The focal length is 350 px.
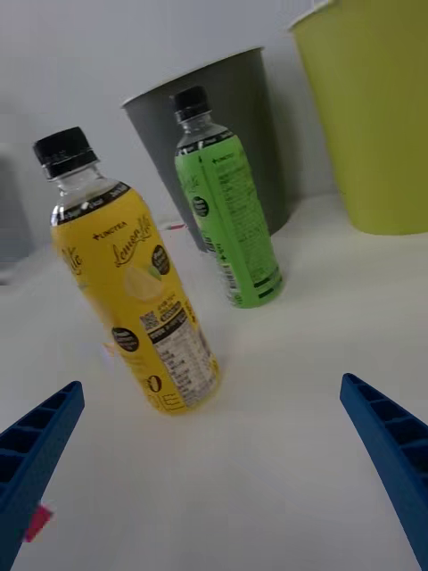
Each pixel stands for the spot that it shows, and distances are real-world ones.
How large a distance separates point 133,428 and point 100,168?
64.8 cm

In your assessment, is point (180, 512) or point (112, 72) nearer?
point (180, 512)

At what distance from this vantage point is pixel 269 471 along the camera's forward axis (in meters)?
0.206

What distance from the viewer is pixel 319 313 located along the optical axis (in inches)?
12.39

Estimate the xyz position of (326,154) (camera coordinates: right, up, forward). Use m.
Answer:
(0.175, 0.202, 0.534)

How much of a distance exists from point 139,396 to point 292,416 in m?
0.136

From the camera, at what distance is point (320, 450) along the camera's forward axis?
0.206m

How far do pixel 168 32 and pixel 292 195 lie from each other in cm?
32.1

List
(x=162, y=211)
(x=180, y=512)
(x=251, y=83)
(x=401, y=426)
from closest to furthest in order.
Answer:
1. (x=401, y=426)
2. (x=180, y=512)
3. (x=251, y=83)
4. (x=162, y=211)

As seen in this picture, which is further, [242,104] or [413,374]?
[242,104]

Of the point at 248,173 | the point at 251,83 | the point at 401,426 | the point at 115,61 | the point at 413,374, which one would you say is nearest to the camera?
the point at 401,426

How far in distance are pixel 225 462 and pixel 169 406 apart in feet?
0.197

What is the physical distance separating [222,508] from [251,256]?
0.205 m

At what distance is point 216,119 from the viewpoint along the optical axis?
410 millimetres

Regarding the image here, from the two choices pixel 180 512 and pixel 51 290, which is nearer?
pixel 180 512

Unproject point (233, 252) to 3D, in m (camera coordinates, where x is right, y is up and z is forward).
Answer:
(0.019, 0.031, 0.326)

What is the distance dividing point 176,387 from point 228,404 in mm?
43

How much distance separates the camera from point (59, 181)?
0.200 metres

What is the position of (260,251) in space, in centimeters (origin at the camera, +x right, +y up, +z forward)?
(4.5, 3.3, 33.2)

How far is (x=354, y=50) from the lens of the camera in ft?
0.984

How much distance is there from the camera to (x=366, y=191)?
0.378 m

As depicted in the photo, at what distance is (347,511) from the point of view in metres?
0.174

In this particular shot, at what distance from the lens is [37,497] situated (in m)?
0.103
